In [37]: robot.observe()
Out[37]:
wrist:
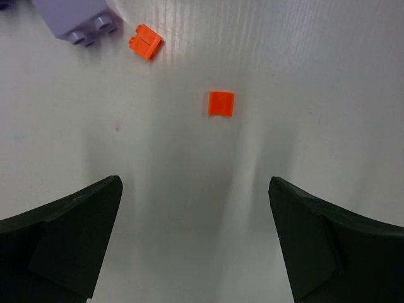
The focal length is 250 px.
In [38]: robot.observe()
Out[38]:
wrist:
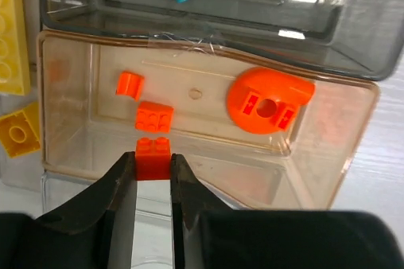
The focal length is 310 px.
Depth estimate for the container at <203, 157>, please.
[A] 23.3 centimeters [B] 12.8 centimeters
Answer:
[A] 23.3 centimeters
